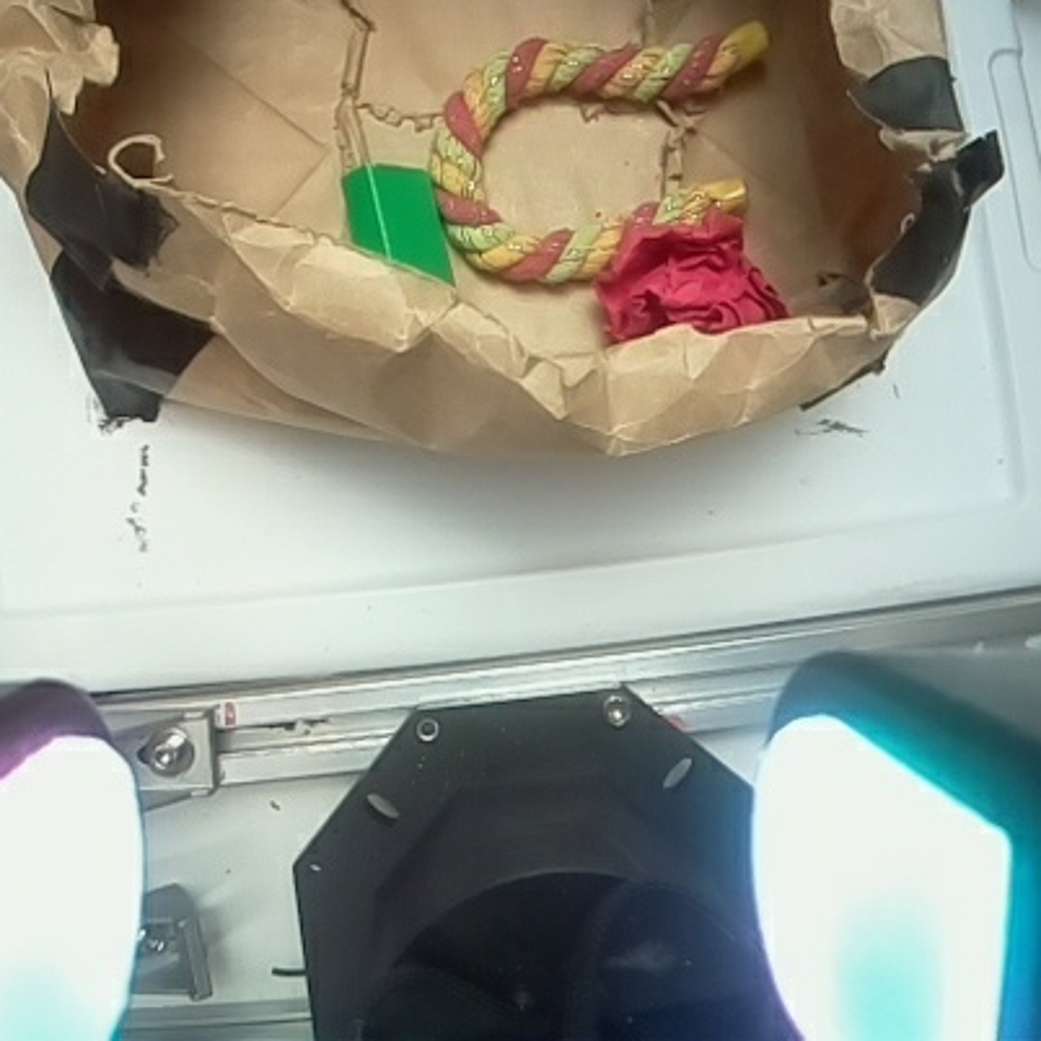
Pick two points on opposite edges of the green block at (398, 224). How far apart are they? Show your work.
Physical span ≈ 3.0 cm
Edges: (349, 233), (439, 218)
Span in pixels = √((439 − 349)² + (233 − 218)²) = 91 px
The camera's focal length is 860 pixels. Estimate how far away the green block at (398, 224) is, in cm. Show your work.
Depth = focal length × physical span ÷ span in pixels = 860 × 3.0 ÷ 91 = 28.4 cm
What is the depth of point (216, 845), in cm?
27.8
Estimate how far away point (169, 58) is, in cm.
30.3
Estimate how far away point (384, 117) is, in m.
0.30
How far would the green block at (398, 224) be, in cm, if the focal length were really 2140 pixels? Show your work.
Depth = focal length × physical span ÷ span in pixels = 2140 × 3.0 ÷ 91 = 70.5 cm
